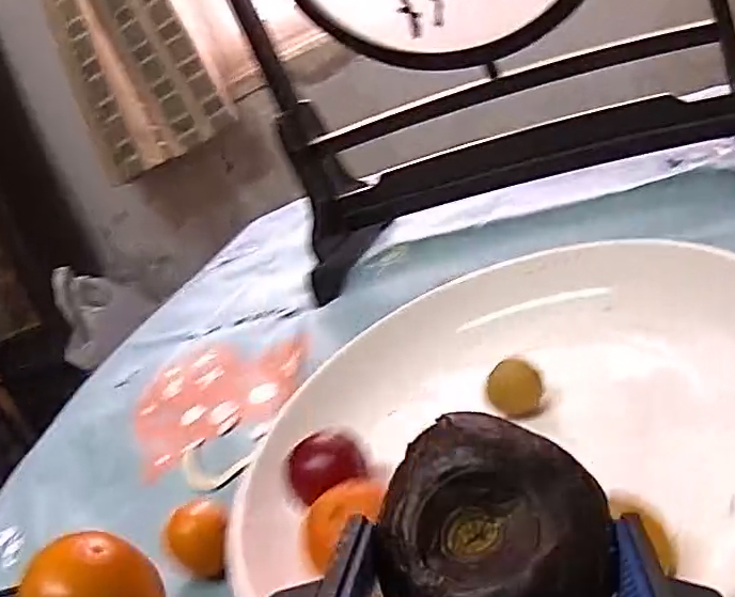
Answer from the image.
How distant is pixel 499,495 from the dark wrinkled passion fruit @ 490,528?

0.006 meters

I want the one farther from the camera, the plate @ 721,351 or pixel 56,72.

Pixel 56,72

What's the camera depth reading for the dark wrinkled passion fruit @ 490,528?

0.105 meters

